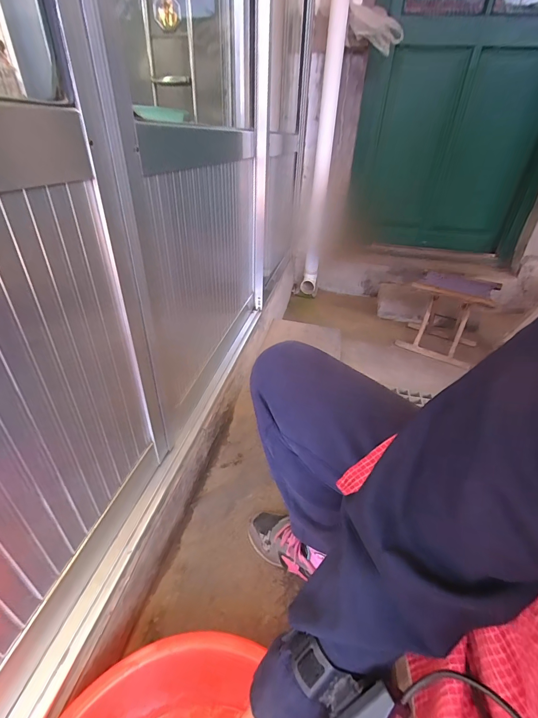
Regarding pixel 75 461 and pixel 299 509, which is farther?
pixel 299 509

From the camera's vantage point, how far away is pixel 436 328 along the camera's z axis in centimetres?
157.9

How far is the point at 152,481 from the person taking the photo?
0.653 m

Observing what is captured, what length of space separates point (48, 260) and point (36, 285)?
3.0 cm

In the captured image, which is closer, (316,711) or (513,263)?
(316,711)

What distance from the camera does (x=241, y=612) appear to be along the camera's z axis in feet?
1.824

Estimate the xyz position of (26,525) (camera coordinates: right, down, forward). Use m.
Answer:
(-0.270, 0.185, 0.373)

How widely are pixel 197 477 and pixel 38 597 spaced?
1.142ft

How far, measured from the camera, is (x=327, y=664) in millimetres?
279

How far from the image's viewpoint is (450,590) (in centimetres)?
22.3

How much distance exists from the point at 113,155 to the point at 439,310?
56.13 inches

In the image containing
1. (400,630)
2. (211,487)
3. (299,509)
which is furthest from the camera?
(211,487)

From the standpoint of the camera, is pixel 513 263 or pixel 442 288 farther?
pixel 513 263

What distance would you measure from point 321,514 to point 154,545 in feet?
1.006

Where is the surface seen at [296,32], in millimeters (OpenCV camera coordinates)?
(122, -1445, 1484)

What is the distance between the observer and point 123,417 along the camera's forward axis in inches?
20.95

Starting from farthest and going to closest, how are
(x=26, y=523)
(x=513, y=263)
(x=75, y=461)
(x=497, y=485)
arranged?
1. (x=513, y=263)
2. (x=75, y=461)
3. (x=26, y=523)
4. (x=497, y=485)

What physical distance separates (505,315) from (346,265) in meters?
0.857

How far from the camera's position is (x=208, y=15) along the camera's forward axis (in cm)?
156.3

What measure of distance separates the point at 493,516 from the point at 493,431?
0.047 meters

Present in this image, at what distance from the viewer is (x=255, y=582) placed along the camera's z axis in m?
0.593

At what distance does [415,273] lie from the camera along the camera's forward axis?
1.809m

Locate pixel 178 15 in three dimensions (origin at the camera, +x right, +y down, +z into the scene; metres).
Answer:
(-0.369, -1.408, 1.376)
